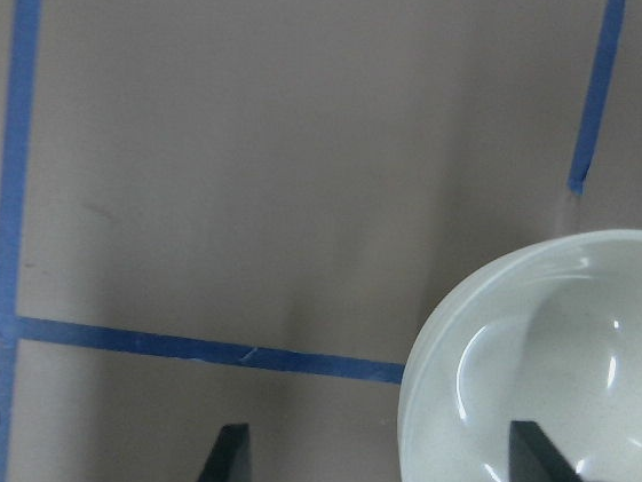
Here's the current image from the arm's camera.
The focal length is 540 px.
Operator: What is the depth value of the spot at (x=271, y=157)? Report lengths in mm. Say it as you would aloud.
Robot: two hundred thirty-six millimetres
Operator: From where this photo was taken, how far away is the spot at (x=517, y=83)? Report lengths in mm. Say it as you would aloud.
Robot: two hundred thirty-seven millimetres
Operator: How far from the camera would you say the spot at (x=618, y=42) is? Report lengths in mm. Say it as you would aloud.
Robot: two hundred thirty-seven millimetres
